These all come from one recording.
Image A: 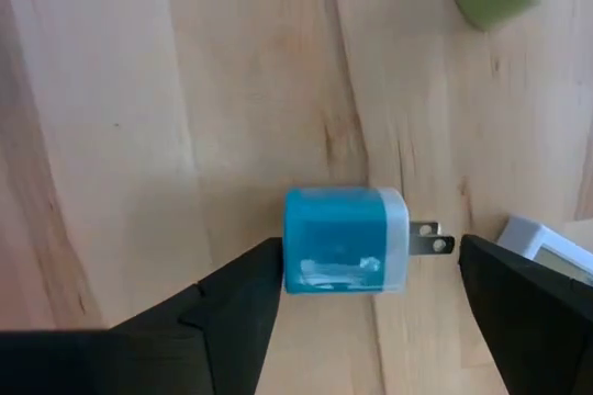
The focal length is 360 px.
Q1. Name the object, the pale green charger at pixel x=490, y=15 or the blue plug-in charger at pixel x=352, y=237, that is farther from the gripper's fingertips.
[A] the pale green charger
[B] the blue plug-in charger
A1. [A] the pale green charger

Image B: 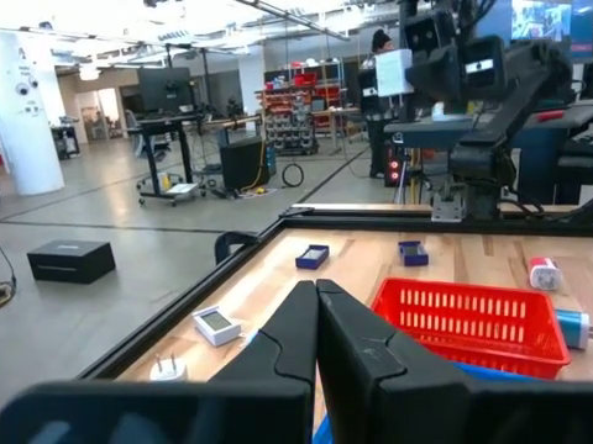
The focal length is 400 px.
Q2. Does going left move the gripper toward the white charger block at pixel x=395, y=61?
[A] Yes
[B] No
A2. [B] No

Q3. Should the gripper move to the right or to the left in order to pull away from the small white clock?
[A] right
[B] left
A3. [A] right

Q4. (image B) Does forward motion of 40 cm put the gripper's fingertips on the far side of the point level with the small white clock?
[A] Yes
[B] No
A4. [A] Yes

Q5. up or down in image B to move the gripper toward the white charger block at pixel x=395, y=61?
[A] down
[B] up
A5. [B] up

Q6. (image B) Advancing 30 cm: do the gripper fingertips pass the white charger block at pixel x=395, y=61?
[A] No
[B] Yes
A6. [A] No

